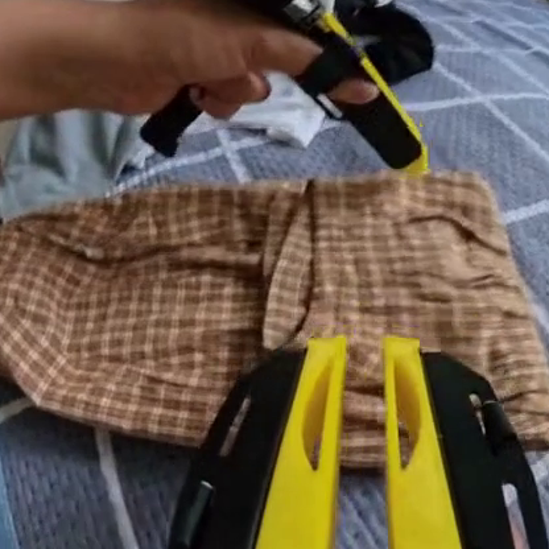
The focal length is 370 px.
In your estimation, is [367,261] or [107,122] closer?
[367,261]

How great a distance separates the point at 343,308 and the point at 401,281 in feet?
0.155

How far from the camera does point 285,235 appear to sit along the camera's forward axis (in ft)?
0.931

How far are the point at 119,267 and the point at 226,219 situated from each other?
0.297 ft

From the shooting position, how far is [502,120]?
0.402 metres

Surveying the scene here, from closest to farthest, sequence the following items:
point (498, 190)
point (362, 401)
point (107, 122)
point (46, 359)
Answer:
point (362, 401) < point (46, 359) < point (498, 190) < point (107, 122)

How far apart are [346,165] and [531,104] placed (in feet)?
1.081

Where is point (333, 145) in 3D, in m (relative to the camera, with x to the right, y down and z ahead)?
(0.057, -0.138, 0.387)

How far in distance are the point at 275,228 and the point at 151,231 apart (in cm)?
9.7

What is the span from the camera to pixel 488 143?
0.374m

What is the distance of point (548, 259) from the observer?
0.888 feet

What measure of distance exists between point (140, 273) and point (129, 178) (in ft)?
0.524

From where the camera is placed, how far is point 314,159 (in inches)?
14.83

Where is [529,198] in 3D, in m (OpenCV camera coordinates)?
(0.253, -0.089, 0.317)

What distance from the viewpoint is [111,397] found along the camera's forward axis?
219 mm

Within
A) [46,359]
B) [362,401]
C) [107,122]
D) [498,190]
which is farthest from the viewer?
[107,122]

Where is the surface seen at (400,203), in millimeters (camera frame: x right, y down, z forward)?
(101, -61, 294)

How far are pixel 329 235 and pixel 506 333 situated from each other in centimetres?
14.9

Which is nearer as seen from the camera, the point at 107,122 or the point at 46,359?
the point at 46,359

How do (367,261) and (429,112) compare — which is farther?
(429,112)

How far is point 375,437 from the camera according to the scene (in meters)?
0.186

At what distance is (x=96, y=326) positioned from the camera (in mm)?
259

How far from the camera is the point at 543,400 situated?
0.185 meters
